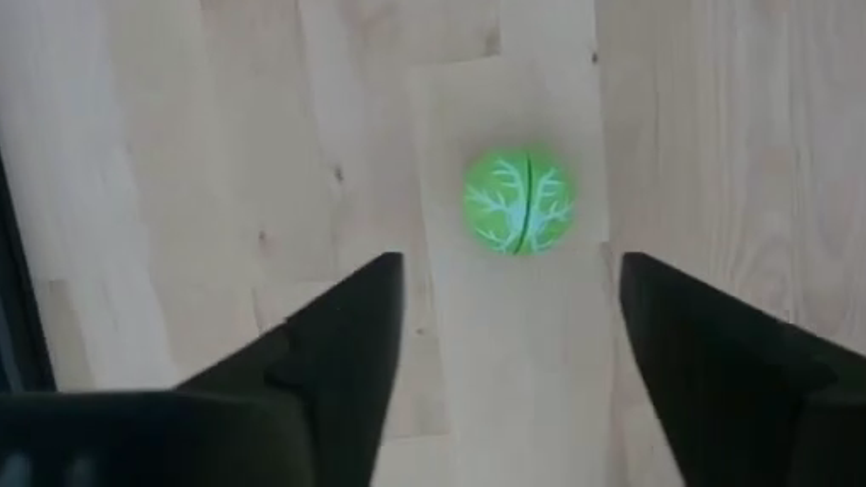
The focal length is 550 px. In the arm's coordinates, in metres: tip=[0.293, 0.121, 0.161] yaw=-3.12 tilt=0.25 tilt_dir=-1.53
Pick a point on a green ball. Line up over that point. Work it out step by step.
Green ball: pixel (521, 191)
Going straight down, the gripper lands at: (493, 202)
Gap right in the picture ~ 0.012 m
Gap up in the picture ~ 0.005 m
Picture right, in the arm's axes = (cos(yaw), sin(yaw)) = (cos(-3.12), sin(-3.12)) = (-1.000, -0.022)
Picture up, in the arm's axes = (-sin(yaw), cos(yaw)) = (0.022, -1.000)
Move = gap right * picture right + gap up * picture up = 0.012 * (-1.000, -0.022) + 0.005 * (0.022, -1.000) = (-0.012, -0.005) m
Goal = tip + move = (0.293, 0.121) + (-0.012, -0.005) = (0.281, 0.116) m
Length of the move = sqrt((-0.012)**2 + (-0.005)**2) = 0.013 m
Already lined up (within 0.02 m)? 0.013 < 0.02, so yes
